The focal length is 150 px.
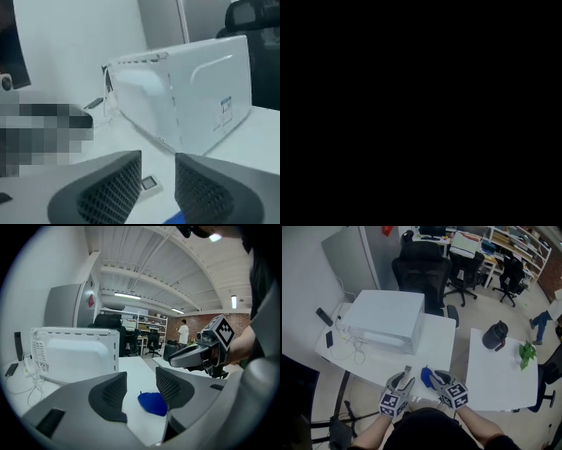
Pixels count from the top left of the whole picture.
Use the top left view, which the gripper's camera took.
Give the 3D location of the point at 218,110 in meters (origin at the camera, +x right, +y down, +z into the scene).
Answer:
(0.180, 0.002, 0.329)

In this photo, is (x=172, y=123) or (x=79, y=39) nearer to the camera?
(x=172, y=123)

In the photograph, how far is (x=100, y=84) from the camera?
1.15 metres

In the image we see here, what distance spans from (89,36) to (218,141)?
106.6 centimetres

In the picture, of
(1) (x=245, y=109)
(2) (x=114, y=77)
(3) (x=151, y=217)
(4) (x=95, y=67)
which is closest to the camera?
(3) (x=151, y=217)

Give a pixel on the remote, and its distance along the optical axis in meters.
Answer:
(148,182), 0.334 meters

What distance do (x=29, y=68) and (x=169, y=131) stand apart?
1.05 meters

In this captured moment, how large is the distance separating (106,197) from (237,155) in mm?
349

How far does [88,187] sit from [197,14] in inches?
36.92

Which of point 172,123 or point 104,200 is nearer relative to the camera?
point 104,200

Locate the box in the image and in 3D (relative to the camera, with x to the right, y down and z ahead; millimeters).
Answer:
[190, 89], at (97, -42, 280)

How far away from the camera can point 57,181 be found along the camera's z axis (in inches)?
2.61

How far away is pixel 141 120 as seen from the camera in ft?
1.43

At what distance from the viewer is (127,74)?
424mm

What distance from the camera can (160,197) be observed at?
0.30 m

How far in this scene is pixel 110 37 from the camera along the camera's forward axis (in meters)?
1.08

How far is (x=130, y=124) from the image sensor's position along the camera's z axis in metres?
0.63

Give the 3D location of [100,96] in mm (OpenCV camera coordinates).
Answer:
(-304, -114, 1173)

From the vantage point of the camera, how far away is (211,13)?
74.3cm
